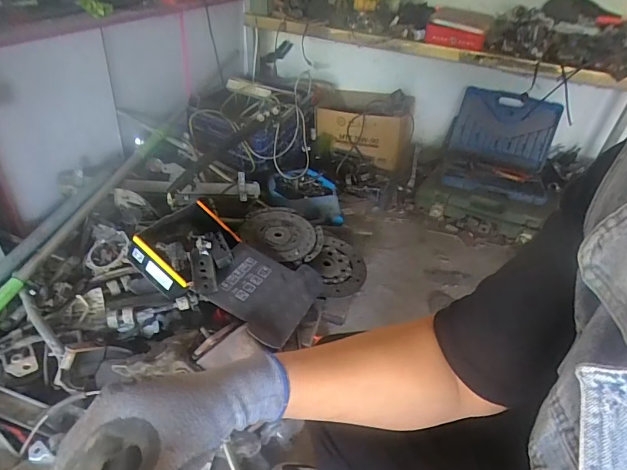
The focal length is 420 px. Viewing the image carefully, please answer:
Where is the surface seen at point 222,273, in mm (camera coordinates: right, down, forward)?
(-207, 88, 946)

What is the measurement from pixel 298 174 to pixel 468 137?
29.26 inches

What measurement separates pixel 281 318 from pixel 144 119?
822 mm

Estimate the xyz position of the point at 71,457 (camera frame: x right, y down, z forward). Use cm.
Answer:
(-14.0, 12.9, 23.9)

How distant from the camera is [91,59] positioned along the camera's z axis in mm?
1046

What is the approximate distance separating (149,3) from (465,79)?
109.6 cm

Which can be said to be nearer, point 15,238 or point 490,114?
point 15,238

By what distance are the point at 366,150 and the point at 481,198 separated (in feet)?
1.561

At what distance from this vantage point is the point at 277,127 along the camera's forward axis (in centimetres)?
144.4

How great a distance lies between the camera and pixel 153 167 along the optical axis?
4.228 ft

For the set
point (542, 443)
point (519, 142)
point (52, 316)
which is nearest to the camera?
point (542, 443)

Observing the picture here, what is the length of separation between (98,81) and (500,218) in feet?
4.284

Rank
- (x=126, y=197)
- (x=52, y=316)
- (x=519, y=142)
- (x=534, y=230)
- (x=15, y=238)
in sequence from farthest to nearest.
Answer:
1. (x=519, y=142)
2. (x=534, y=230)
3. (x=126, y=197)
4. (x=15, y=238)
5. (x=52, y=316)

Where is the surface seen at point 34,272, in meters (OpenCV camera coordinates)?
(-0.641, 0.087, 0.955)

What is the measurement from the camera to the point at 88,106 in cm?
108.0

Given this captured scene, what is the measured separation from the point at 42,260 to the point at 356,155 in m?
1.136

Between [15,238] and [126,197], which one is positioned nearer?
[15,238]

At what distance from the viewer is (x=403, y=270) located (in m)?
1.268

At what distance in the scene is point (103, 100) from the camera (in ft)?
3.750

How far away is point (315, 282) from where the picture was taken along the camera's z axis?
3.454ft

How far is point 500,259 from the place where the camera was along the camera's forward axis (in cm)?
133.0

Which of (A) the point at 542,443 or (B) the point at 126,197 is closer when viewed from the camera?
(A) the point at 542,443

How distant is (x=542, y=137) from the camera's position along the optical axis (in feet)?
5.379
